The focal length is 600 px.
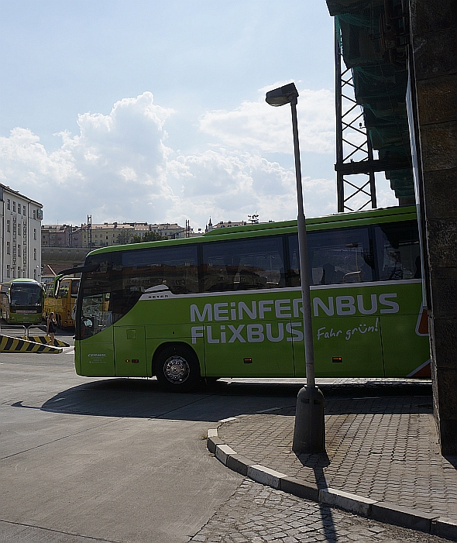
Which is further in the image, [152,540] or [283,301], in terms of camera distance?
[283,301]

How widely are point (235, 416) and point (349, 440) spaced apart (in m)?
3.07

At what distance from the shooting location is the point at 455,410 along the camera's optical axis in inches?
267

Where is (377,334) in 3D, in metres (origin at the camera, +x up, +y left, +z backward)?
(-1.24, -2.95, -11.88)

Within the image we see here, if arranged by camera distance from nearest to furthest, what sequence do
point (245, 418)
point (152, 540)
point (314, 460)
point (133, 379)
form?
1. point (152, 540)
2. point (314, 460)
3. point (245, 418)
4. point (133, 379)

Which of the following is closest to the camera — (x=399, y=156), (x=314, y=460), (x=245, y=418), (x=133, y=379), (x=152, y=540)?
(x=152, y=540)

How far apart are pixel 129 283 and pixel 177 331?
1724 mm

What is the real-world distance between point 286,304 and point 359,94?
7.41m

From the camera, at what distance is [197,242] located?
1353 cm

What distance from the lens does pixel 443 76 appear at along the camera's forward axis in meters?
7.09

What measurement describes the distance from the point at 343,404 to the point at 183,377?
416 cm

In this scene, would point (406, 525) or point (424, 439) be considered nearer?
point (406, 525)

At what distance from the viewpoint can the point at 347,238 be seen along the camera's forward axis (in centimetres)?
1217

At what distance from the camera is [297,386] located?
47.7ft

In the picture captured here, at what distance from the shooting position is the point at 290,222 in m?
12.8

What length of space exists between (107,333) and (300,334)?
4698 mm

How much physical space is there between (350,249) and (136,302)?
5.10m

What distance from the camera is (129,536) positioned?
190 inches

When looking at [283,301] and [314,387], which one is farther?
[283,301]

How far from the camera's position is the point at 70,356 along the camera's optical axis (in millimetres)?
23438

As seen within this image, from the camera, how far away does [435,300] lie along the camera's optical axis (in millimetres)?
6996

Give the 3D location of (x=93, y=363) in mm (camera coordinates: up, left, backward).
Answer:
(-2204, 3232, -14383)

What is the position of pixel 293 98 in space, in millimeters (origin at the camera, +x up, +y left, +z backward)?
(2300, -861, -8008)
